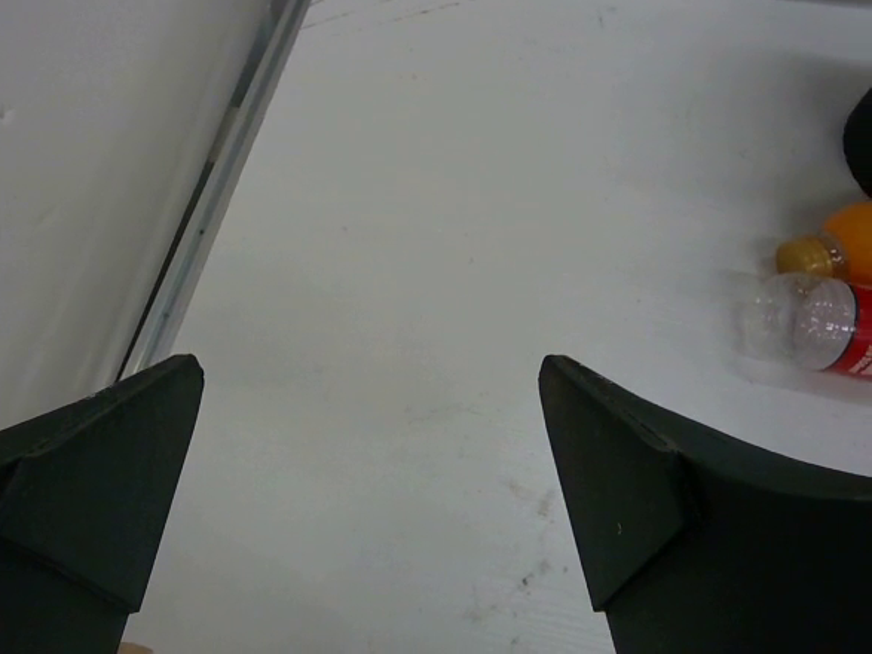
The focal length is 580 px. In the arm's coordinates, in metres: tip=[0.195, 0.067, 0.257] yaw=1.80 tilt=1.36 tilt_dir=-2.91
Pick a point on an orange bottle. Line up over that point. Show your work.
Orange bottle: at (837, 253)
Going straight down, the gripper lands at: (402, 510)
Error right in the picture ≈ 0.311 m
Error up in the picture ≈ 0.162 m
Picture right, in the arm's axes = (cos(yaw), sin(yaw)) = (cos(1.80), sin(1.80)) = (-0.227, 0.974)
Picture up, in the arm's axes = (-sin(yaw), cos(yaw)) = (-0.974, -0.227)
Move = error right × picture right + error up × picture up = 0.311 × (-0.227, 0.974) + 0.162 × (-0.974, -0.227) = (-0.228, 0.266) m
Target = tip + move = (0.195, 0.067) + (-0.228, 0.266) = (-0.033, 0.333) m
Length of the move = √((-0.228)² + 0.266²) = 0.350 m
Already lined up (within 0.02 m)? 0.350 ≥ 0.02, so no
